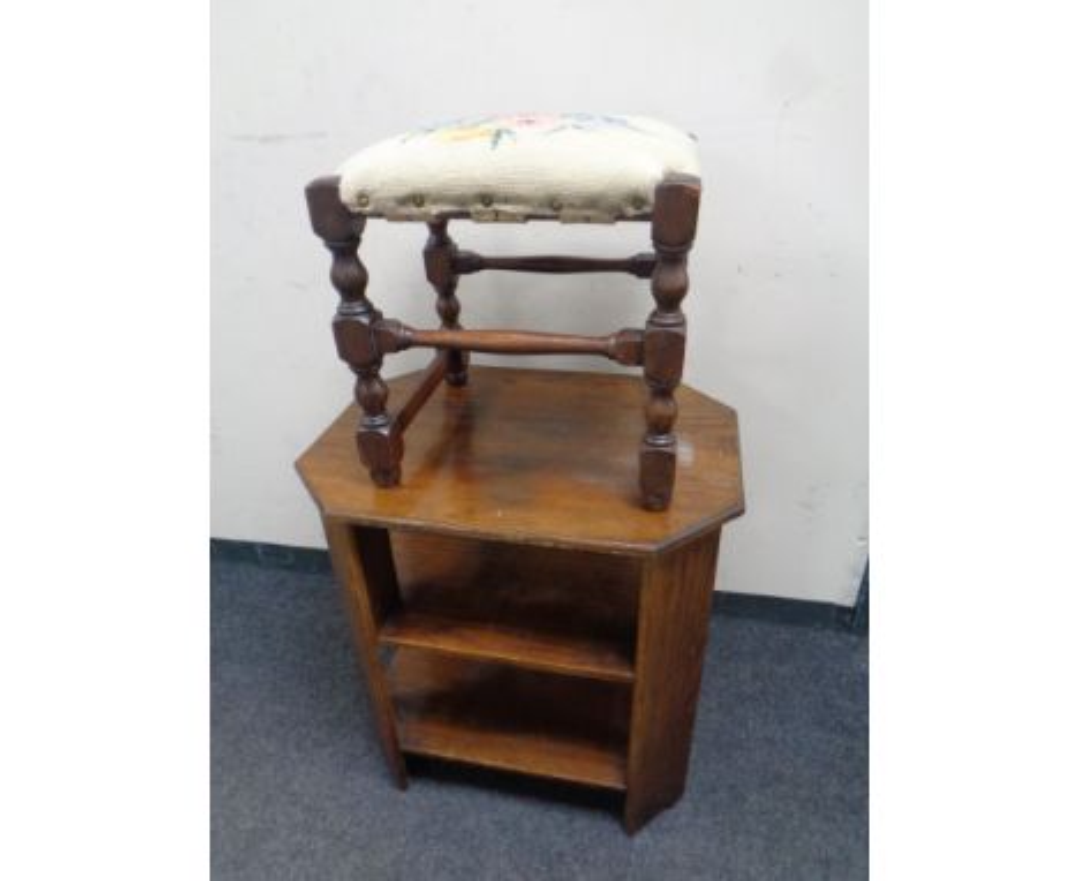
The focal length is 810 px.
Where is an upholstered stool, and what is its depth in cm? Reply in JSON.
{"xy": [515, 192], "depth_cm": 88.0}
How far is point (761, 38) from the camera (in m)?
1.182
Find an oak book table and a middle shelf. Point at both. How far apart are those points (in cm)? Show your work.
Oak book table: at (533, 580), depth ≈ 130.7 cm
Middle shelf: at (517, 605), depth ≈ 125.0 cm
Gap across the image ≈ 3.8 cm
Depth gap = 130.7 − 125.0 = 5.7 cm
Total distance = √(gap across the image² + depth gap²) = √(3.8² + 5.7²) = 6.9 cm
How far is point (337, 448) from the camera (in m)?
1.190
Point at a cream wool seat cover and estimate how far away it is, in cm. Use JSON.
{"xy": [519, 169], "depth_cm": 87.4}
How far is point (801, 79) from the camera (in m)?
1.201
